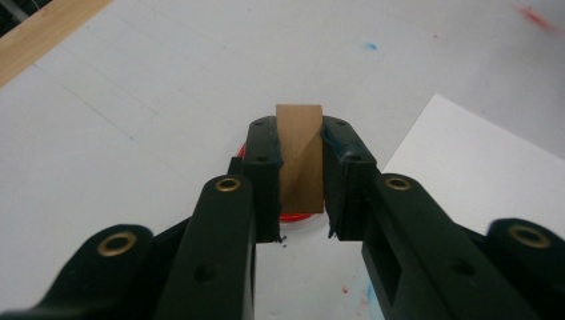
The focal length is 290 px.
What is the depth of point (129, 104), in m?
0.257
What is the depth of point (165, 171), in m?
0.229
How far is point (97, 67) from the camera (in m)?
0.277
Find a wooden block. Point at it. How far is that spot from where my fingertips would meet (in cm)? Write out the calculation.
Where the fingertips would meet: pixel (295, 147), depth ≈ 10.8 cm
Wooden block: pixel (299, 118), depth ≈ 9.9 cm
Forward = object depth - fingertip depth = 9.9 - 10.8 = -0.9 cm
Right of the fingertips ≈ 0.1 cm
Down from the fingertips ≈ -1.0 cm
Total distance = sqrt(forward^2 + right^2 + down^2) = sqrt((-0.9)^2 + 0.1^2 + (-1.0)^2) = 1.3 cm
